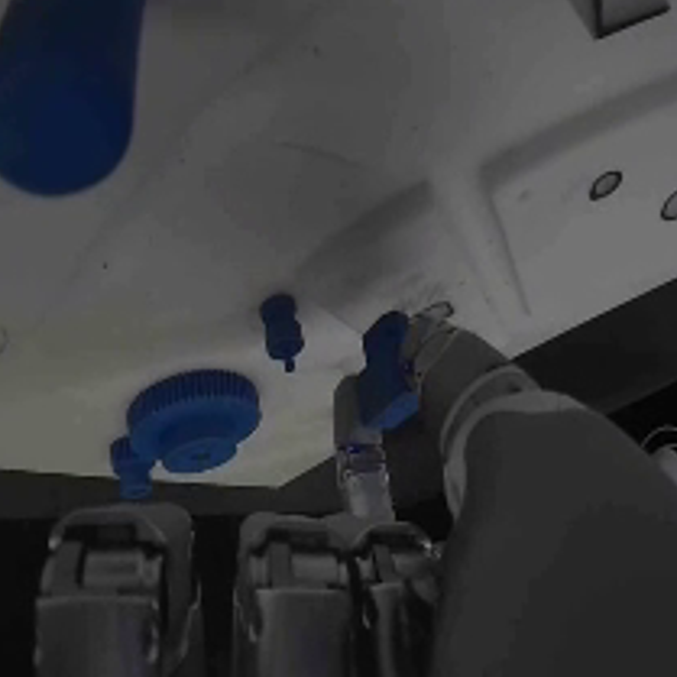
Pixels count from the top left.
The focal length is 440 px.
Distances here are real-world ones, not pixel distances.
distance point (396, 24) and point (646, 228)
Answer in a sentence.
Point (396, 24) and point (646, 228) sit about 13.9 centimeters from each other.

Does the camera see point (396, 24) from a shorter distance than point (238, 286)?
Yes

Point (351, 208) to point (555, 63), how far? Answer in a sentence.
The vector from point (351, 208) to point (555, 63) has a length of 6.8 centimeters.

How far off is point (633, 312) from whoever took this picture? Answer in a sentence.
The distance from the camera to point (633, 312) comes out to 25.8 centimeters.

Looking at this photo, is point (646, 228) farther from the camera than point (594, 341)?
No

Depth to point (555, 63), please. Answer in a sentence.
Seen from the camera, point (555, 63) lies at a depth of 10.3 centimeters.

